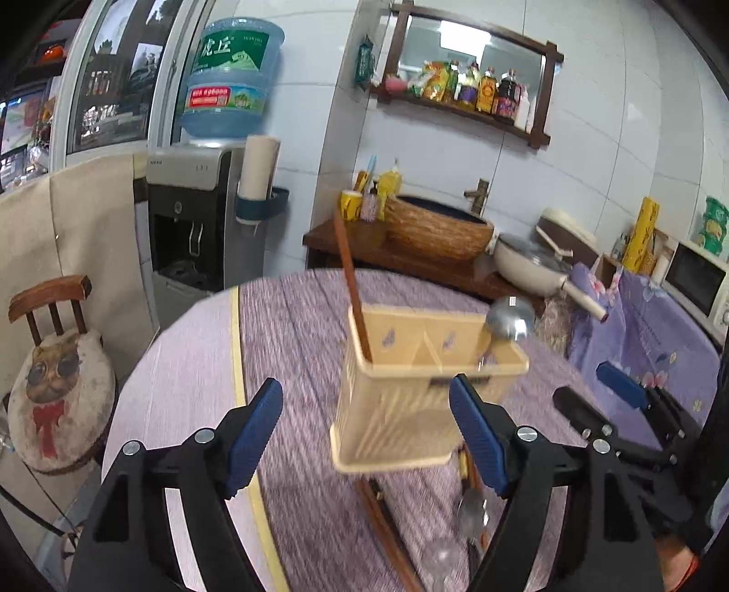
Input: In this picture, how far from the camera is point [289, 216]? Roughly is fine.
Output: 85 cm
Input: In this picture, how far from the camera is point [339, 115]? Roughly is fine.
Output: 74 cm
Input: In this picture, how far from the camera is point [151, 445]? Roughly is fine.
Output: 19 cm
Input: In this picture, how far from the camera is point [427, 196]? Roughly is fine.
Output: 110 cm
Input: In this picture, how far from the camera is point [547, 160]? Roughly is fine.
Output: 89 cm
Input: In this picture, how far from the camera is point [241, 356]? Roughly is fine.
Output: 34 cm
